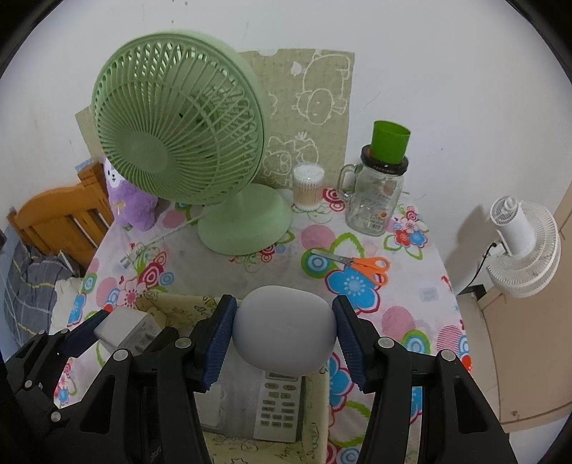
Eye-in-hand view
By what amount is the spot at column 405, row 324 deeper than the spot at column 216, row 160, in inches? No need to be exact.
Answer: about 3 in
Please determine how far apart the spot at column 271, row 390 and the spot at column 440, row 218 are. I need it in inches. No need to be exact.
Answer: about 24 in
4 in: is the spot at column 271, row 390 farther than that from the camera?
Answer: yep
